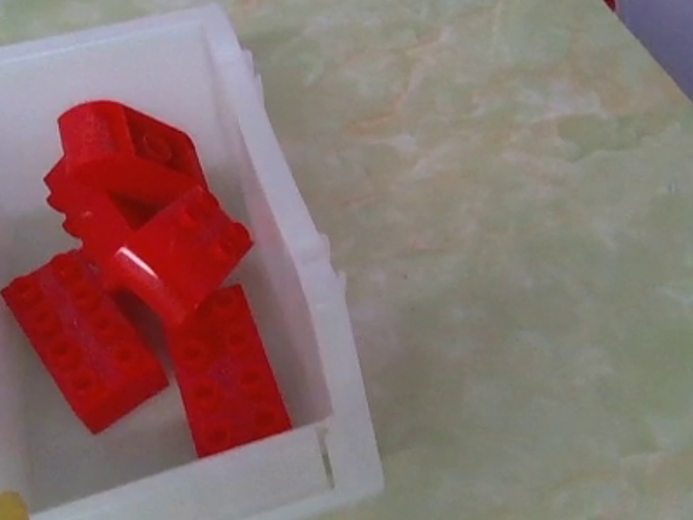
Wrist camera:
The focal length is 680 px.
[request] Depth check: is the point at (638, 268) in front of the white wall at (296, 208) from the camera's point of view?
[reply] No
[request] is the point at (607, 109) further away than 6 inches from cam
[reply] Yes
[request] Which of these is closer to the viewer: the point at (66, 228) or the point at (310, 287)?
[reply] The point at (310, 287)
